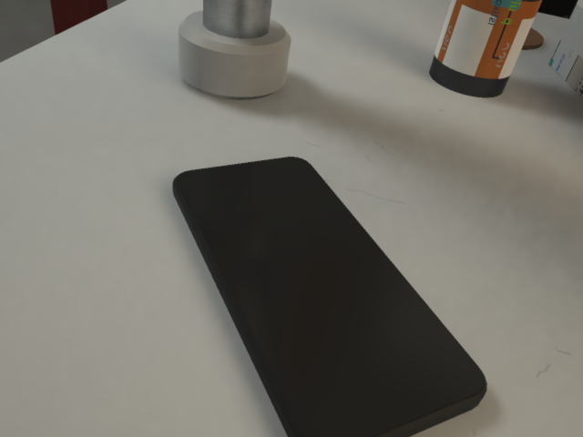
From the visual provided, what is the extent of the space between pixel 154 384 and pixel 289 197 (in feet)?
0.351

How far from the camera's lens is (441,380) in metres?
0.174

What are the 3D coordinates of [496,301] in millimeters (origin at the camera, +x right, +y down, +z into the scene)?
(86, 35, 219)

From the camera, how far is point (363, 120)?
330mm

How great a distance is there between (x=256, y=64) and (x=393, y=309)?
0.183 meters

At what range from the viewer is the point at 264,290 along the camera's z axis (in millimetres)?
194

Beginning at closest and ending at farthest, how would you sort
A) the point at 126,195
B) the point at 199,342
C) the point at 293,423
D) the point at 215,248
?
the point at 293,423
the point at 199,342
the point at 215,248
the point at 126,195

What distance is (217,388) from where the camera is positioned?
0.169 meters

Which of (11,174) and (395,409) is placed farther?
(11,174)

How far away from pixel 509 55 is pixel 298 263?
0.258 m

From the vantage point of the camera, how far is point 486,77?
0.376m

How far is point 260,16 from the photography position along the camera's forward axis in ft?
1.025

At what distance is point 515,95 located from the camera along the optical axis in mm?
399

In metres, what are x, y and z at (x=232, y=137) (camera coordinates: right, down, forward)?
(-0.033, -0.046, 0.292)

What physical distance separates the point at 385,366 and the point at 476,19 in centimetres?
27.6

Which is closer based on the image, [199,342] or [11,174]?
[199,342]

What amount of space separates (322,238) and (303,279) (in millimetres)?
27

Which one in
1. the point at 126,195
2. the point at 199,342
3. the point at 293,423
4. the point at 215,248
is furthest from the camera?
the point at 126,195

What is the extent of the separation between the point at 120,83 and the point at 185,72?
4.0 centimetres

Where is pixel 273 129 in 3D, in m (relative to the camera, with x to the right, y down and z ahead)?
(-0.010, -0.052, 0.305)

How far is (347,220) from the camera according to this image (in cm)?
23.4

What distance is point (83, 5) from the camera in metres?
1.834

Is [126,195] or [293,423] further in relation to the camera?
[126,195]
